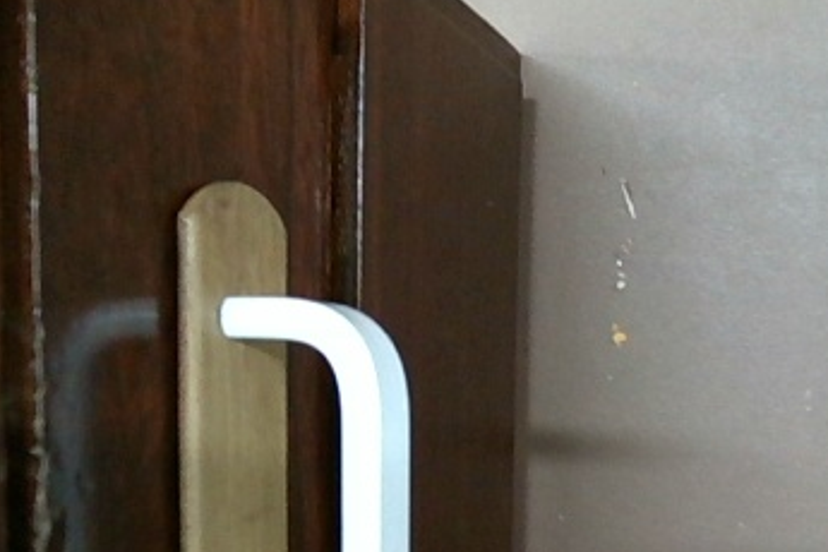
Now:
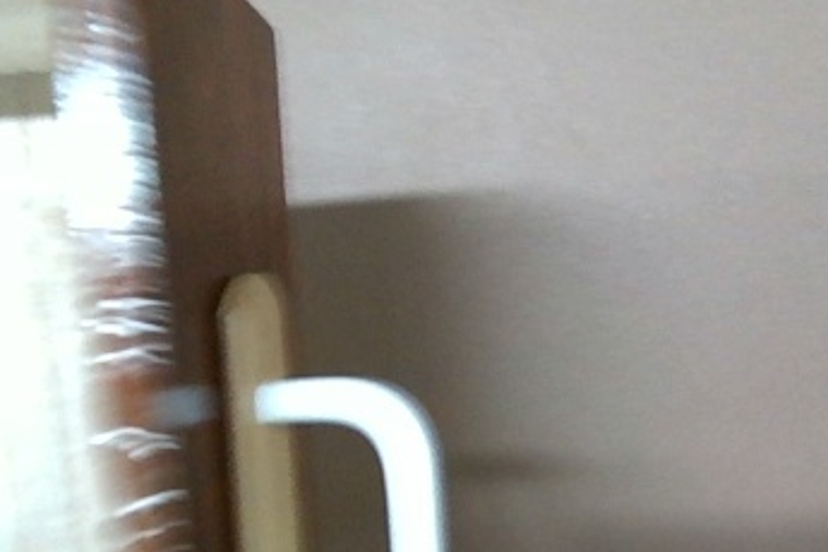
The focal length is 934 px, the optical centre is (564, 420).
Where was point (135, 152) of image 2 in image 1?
moved
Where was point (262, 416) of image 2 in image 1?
moved
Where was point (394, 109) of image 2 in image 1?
out of view
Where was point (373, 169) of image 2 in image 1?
out of view
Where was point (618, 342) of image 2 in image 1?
out of view
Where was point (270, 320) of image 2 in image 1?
moved
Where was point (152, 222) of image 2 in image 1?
moved
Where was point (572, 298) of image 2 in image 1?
out of view
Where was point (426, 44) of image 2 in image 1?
out of view
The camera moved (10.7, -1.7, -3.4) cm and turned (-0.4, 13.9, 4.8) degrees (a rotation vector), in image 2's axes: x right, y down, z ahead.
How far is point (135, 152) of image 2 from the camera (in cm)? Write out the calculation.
In image 1: it moved, so can't triangulate
Estimated depth ≈ 14.8 cm
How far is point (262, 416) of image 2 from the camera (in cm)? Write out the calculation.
In image 1: it moved, so can't triangulate
Estimated depth ≈ 17.2 cm
